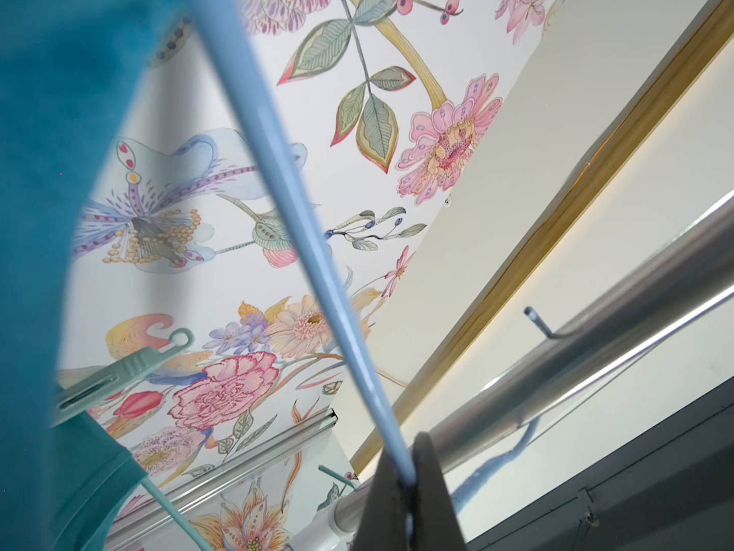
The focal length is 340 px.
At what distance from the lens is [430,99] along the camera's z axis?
1.112 ft

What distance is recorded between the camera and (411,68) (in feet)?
0.989

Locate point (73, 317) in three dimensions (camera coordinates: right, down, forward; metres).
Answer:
(-0.224, 0.029, 0.302)

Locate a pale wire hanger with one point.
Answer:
(297, 216)

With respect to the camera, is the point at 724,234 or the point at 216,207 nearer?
the point at 724,234

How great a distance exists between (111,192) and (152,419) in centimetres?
32.2

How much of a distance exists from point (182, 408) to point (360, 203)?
0.341 meters

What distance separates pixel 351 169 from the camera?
35.3 cm

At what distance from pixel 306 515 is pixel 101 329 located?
55.3cm

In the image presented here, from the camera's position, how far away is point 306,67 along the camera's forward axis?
0.250 meters

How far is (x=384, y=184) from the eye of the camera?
0.399 m

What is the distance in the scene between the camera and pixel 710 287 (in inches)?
3.45

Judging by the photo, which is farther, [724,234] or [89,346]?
[89,346]

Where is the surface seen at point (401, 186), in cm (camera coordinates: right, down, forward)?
(4.5, -10.3, 41.9)

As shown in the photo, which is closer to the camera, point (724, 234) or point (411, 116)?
point (724, 234)

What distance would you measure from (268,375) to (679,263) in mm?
544

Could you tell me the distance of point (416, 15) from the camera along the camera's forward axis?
0.266m

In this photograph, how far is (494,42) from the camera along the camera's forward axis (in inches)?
12.77
